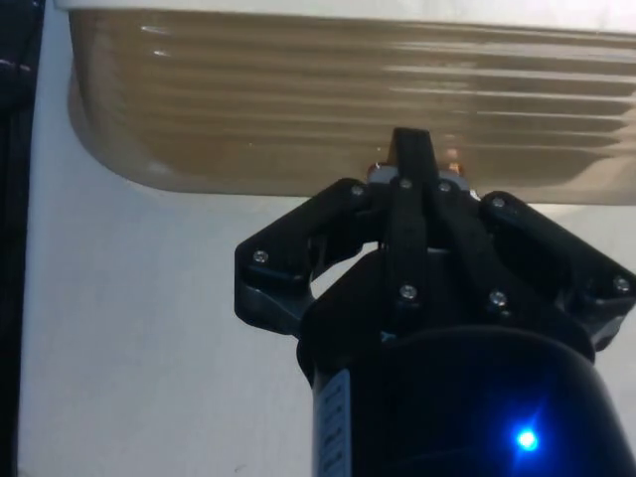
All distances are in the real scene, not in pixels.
> How long would a straight line from pixel [387, 27] to pixel [284, 378] be? Reply in plain English.
distance from pixel [387, 27] to pixel [284, 378] is roughly 434 millimeters
> How long would a straight line from pixel [283, 373] to pixel [103, 322] be? Reply in plain English.
distance from pixel [283, 373] to pixel [103, 322] is roughly 176 millimeters
> How long would a straight line from pixel [160, 236] to pixel [199, 250] be? Reply in plain English.
distance from pixel [160, 236] to pixel [199, 250] is roughly 36 millimeters
> distance camera pixel [103, 322]
Reply in plain English.
Seen from the camera, pixel [103, 322] lies at a depth of 562 millimeters.
> How far away from the viewer does pixel [387, 27] sit? Reply in plain English.
In this image, the depth of pixel [387, 27] is roughly 223 millimeters.
> How far does the camera sit from pixel [284, 378]? Reply in plain English.
The range from the camera to pixel [284, 378] is 598 millimeters.
